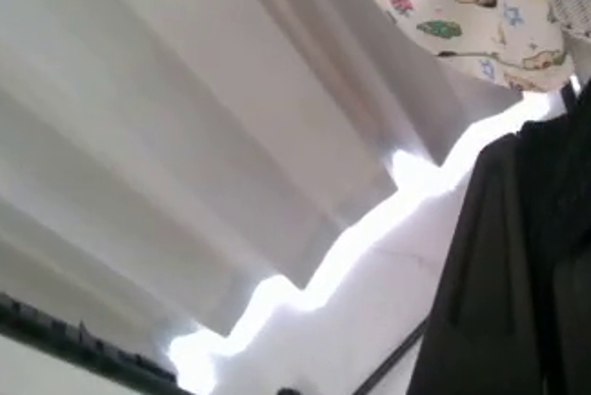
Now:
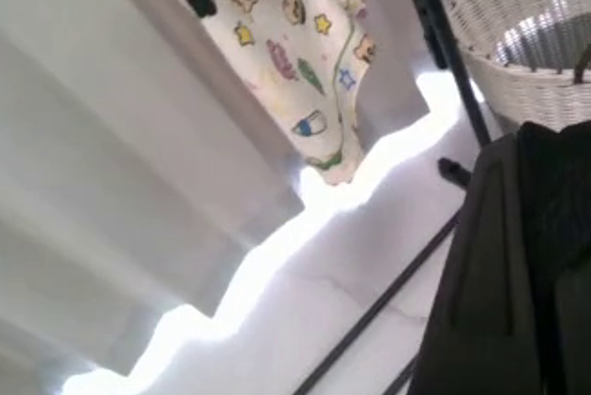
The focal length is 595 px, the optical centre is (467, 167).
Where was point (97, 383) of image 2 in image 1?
[201, 342]
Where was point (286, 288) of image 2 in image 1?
[375, 264]
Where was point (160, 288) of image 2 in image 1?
[259, 259]
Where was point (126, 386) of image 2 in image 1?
[225, 347]
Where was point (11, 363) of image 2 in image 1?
[130, 319]
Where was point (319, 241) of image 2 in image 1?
[407, 220]
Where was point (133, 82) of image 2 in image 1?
[243, 60]
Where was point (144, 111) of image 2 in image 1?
[251, 88]
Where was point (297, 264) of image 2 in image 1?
[385, 242]
